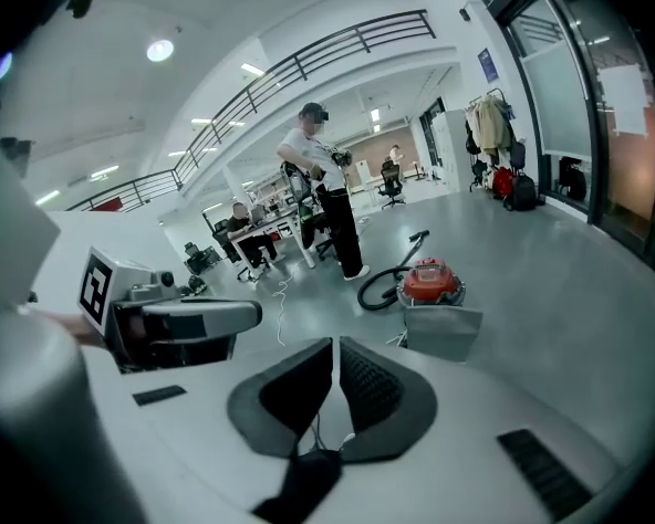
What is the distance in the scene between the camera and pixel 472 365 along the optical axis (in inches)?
23.44

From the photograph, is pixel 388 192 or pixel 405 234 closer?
pixel 405 234

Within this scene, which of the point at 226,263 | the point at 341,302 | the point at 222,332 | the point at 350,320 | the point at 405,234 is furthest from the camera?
the point at 226,263

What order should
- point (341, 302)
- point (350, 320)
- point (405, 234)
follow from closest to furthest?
point (350, 320)
point (341, 302)
point (405, 234)

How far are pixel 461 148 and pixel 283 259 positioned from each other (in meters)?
4.075

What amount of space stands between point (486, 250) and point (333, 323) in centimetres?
149.5

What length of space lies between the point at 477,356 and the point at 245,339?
70.55 inches

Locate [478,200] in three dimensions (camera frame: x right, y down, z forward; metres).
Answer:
(2.344, -0.946, 1.958)

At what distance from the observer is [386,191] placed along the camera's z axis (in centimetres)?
370.4

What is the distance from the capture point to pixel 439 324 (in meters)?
0.537

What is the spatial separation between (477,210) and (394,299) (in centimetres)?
191.7

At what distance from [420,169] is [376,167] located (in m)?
2.065

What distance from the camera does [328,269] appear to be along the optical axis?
2016 millimetres

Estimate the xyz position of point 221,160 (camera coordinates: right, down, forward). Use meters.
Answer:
(-2.718, -2.553, 3.487)

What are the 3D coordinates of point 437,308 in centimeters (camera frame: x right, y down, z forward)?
(40.1, 17.5, 53.5)

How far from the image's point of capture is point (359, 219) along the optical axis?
3.239 metres

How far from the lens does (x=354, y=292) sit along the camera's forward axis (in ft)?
4.831

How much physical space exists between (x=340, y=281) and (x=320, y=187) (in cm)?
92.8

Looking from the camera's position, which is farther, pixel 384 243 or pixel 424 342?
pixel 384 243

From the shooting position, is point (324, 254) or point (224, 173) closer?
point (324, 254)

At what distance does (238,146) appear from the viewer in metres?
3.175

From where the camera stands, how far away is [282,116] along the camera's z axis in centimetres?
261.0

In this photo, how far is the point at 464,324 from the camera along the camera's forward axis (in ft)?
1.591
